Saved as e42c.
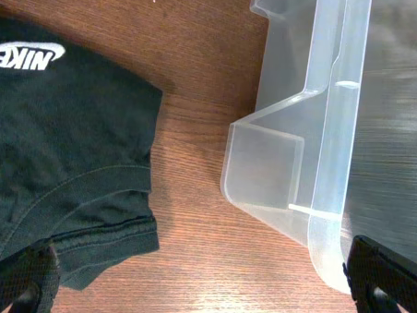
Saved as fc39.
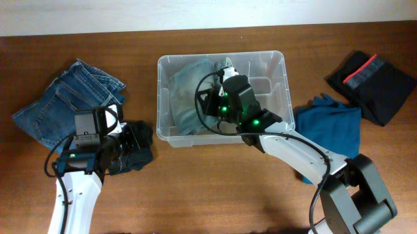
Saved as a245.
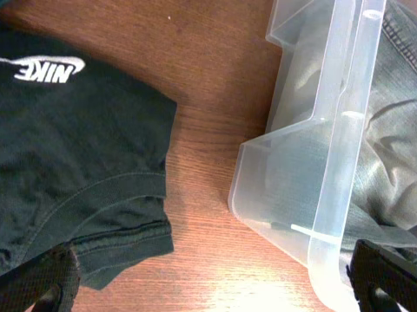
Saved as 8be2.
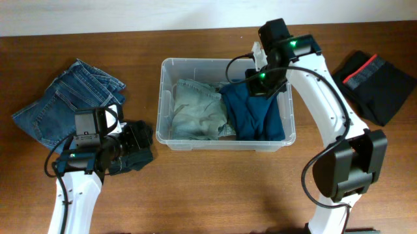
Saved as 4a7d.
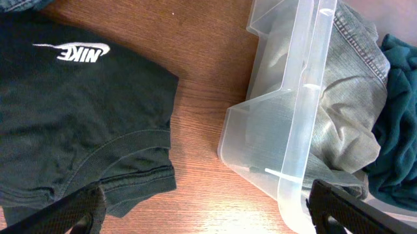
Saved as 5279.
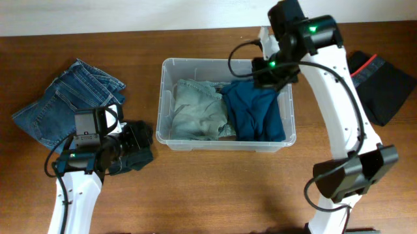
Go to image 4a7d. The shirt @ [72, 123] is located 137 millimetres from the end effector's fingertips.
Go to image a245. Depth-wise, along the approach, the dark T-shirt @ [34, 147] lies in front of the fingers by 85 millimetres.
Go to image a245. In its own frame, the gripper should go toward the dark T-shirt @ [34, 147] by 111 millimetres to the left and 3 millimetres up.
